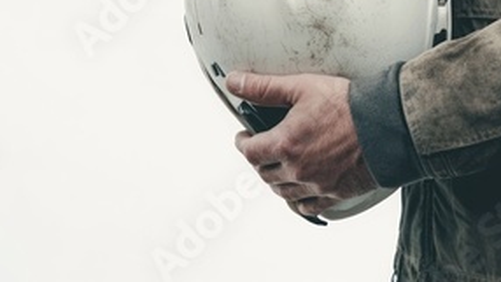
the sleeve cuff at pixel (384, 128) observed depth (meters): 1.30
